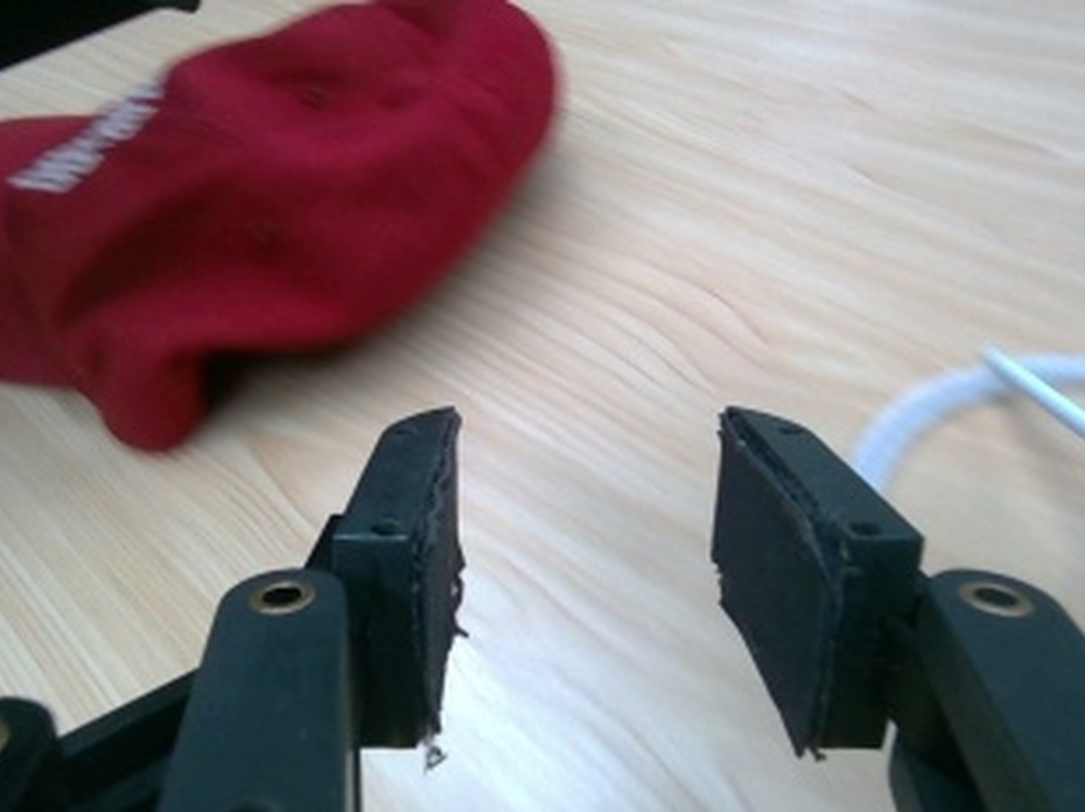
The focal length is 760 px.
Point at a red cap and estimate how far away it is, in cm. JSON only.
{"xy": [222, 218], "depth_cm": 21.3}
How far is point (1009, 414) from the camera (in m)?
0.205
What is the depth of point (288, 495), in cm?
20.8
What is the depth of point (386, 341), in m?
0.247
